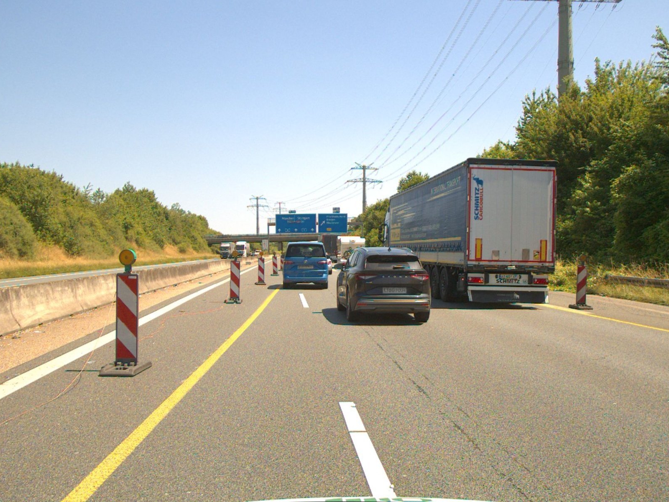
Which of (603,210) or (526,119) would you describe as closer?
(603,210)

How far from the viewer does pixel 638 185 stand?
1166 inches

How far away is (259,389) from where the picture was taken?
24.4 feet

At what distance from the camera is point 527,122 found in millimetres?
57551

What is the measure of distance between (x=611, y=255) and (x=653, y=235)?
3318mm

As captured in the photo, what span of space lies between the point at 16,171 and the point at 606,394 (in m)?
82.4

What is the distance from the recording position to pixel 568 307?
19.0 meters

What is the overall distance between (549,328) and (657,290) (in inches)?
408

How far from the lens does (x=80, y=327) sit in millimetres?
13278

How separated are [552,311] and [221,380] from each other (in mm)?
12165

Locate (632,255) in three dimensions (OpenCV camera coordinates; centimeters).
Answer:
(1318, 18, 2969)

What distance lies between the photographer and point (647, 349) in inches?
424

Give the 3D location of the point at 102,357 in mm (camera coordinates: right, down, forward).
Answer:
(-3217, 1412, 9403)

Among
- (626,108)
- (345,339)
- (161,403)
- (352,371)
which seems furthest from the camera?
(626,108)

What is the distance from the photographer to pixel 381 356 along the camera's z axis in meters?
9.82

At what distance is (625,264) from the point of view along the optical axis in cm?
2659

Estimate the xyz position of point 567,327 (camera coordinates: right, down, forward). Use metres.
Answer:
(4.82, 1.50, 13.95)

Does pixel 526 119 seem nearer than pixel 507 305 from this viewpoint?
No

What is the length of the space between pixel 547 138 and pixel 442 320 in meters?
35.5

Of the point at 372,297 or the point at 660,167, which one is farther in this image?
the point at 660,167

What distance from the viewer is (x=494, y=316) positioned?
16.1 m

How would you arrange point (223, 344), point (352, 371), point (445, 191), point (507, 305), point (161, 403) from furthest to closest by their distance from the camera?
point (445, 191)
point (507, 305)
point (223, 344)
point (352, 371)
point (161, 403)

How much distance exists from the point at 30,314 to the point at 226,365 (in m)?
6.44
